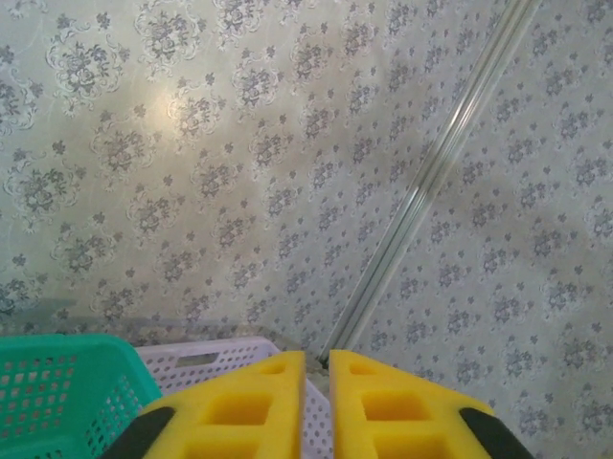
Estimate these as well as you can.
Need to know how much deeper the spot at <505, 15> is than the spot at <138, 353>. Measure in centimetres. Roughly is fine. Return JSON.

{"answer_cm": 27}

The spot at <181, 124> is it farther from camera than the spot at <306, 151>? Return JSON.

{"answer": false}

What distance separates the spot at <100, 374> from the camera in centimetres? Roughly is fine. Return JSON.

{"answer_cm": 39}

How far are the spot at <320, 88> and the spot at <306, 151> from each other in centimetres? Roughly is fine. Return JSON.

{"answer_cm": 9}

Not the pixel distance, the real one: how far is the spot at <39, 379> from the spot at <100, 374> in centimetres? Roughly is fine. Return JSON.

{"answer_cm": 5}

